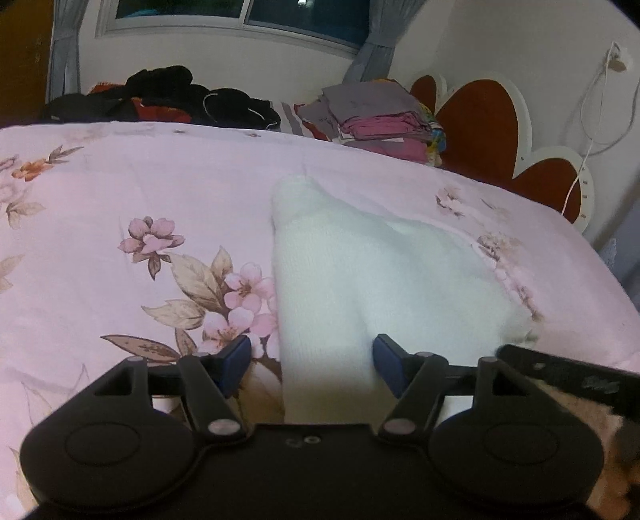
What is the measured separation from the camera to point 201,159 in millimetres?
297

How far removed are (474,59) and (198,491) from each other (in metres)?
1.872

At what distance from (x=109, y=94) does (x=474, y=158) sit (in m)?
1.622

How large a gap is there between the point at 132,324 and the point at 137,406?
108mm

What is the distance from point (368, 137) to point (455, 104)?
598 millimetres

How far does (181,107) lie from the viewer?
2.960 ft

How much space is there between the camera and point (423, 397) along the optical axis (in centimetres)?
7.3

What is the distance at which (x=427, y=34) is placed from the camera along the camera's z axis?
53.32 inches

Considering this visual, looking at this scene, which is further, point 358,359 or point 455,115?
point 455,115

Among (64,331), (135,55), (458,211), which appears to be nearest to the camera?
(64,331)

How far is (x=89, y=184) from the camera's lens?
0.220 metres

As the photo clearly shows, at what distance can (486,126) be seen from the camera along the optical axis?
3.537 feet

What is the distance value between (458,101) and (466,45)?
0.458m

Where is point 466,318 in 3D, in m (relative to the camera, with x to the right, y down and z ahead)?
(0.108, 0.034, 0.187)

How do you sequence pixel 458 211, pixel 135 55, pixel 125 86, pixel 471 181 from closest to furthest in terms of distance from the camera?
pixel 458 211 → pixel 471 181 → pixel 125 86 → pixel 135 55

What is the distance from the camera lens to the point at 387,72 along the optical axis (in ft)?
4.969

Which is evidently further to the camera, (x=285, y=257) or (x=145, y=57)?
(x=145, y=57)

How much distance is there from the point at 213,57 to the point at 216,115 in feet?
2.517

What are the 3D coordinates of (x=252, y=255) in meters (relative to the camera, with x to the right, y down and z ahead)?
(-0.044, -0.011, 0.218)

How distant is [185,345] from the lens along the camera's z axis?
0.504 ft

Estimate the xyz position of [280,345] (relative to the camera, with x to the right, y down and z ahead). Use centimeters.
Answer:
(-1.7, 4.0, 15.3)

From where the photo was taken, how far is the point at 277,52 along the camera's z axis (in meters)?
1.373

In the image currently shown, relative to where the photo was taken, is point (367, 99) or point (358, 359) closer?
point (358, 359)
